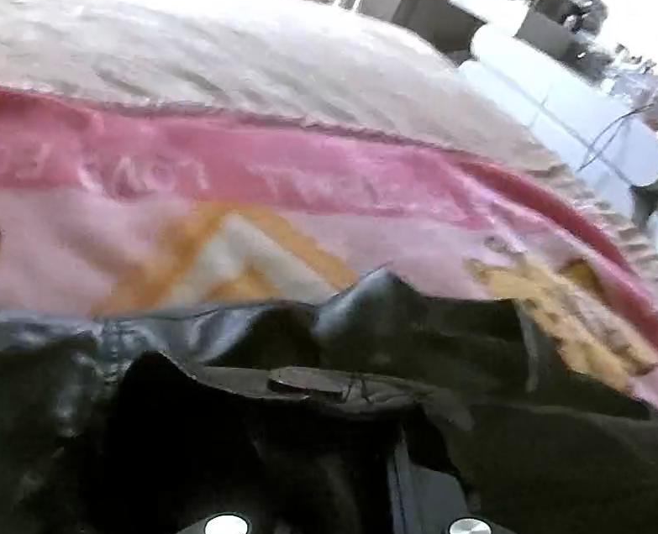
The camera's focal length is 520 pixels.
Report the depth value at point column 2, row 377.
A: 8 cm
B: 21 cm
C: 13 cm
B
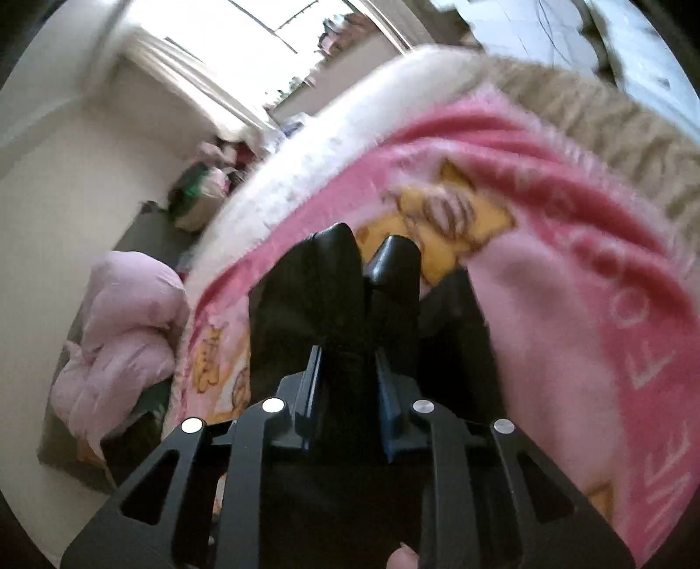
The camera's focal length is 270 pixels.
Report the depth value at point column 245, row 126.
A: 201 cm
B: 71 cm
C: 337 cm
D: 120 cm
A
